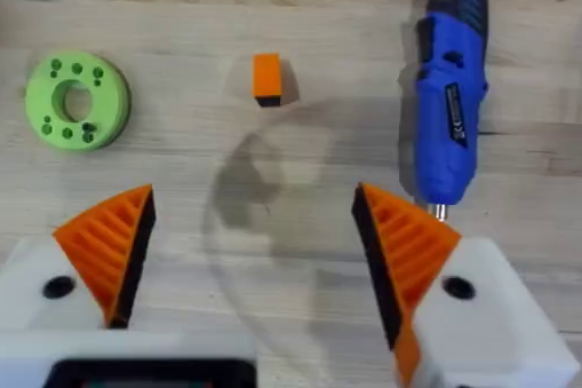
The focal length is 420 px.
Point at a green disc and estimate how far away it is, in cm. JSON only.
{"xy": [69, 68], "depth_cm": 36.6}
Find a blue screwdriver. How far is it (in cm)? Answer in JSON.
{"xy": [453, 25], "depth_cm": 32.5}
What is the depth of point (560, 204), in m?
0.364
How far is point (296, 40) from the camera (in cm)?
37.1
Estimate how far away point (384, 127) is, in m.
0.370
